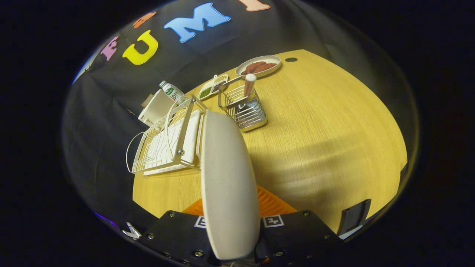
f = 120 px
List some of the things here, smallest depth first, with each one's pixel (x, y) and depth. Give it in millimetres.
1. white plate with food: [261, 66]; 389 mm
2. metal dish rack: [160, 146]; 429 mm
3. white green bottle: [174, 94]; 442 mm
4. white plastic container: [158, 106]; 451 mm
5. white plate with food: [210, 88]; 478 mm

